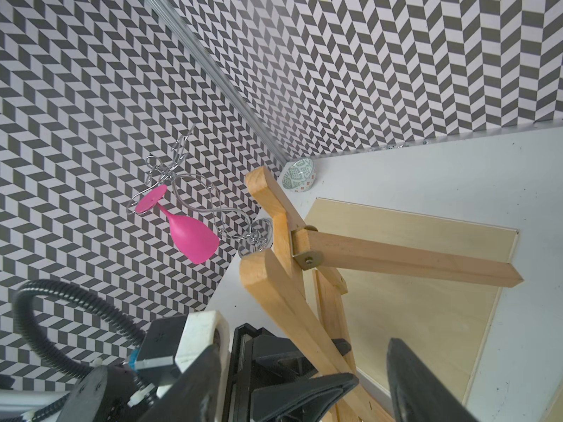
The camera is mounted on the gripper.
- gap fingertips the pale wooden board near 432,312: 37.8 cm
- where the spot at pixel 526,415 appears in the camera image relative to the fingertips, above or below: below
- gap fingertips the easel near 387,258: 12.2 cm
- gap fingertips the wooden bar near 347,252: 9.4 cm
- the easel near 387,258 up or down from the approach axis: down
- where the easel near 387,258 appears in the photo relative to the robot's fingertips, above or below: above
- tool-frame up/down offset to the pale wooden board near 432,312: 20.5 cm down
